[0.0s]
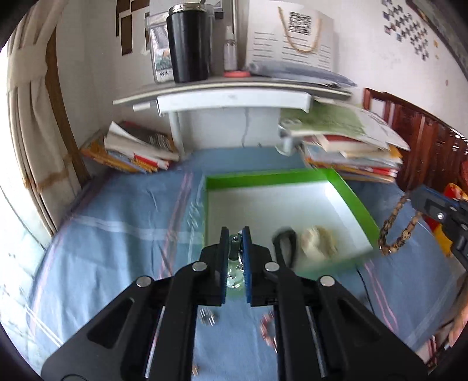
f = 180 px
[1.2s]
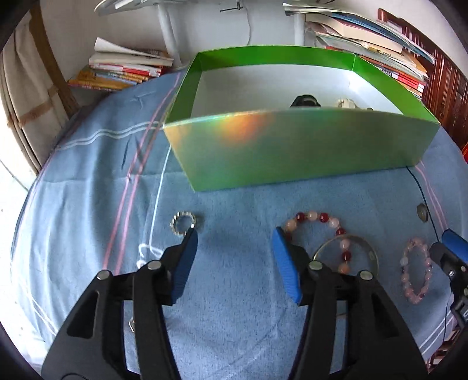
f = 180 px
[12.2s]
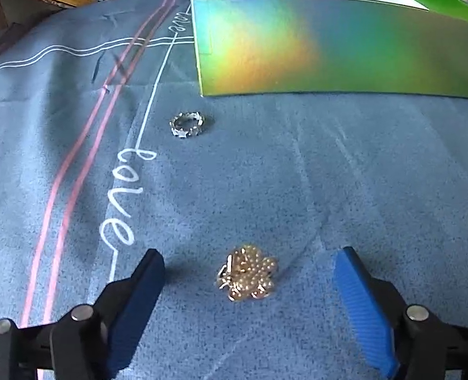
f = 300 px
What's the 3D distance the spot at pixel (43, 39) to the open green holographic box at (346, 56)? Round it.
0.41 metres
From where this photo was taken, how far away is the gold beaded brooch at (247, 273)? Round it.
0.12 metres
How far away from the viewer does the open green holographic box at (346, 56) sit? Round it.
0.18 metres
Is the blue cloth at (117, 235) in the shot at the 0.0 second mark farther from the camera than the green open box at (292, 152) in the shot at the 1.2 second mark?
yep
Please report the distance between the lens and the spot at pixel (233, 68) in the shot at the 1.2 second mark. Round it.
0.24 metres
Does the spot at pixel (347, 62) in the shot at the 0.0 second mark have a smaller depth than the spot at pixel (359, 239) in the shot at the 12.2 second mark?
nope
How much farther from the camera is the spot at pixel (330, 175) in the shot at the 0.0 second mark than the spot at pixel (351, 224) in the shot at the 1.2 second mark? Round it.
0.24 metres
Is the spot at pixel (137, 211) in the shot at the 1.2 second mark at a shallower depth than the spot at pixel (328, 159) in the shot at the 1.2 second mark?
nope
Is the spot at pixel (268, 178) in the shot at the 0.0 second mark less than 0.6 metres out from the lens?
yep
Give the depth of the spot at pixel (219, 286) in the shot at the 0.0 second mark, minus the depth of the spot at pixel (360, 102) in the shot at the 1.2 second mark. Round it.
-0.16 metres
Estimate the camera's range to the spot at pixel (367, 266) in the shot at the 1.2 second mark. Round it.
0.10 metres
